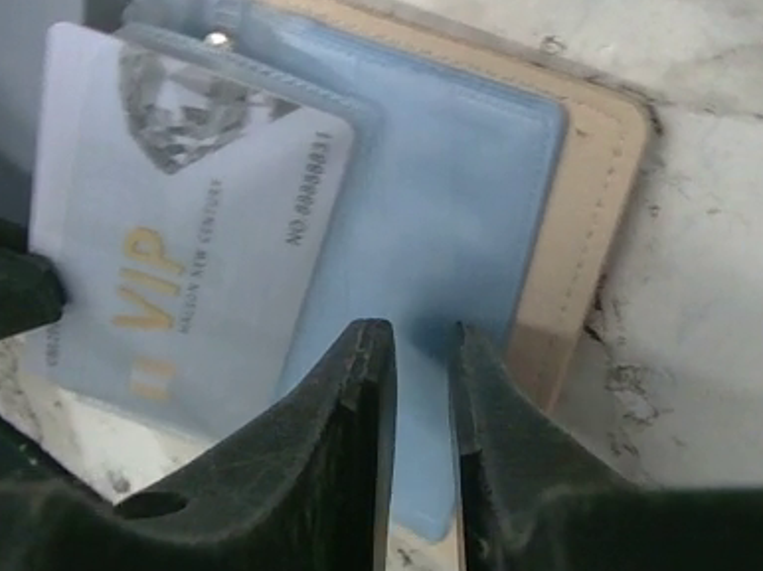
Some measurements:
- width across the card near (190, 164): 5.5 centimetres
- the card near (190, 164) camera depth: 15.6 centimetres
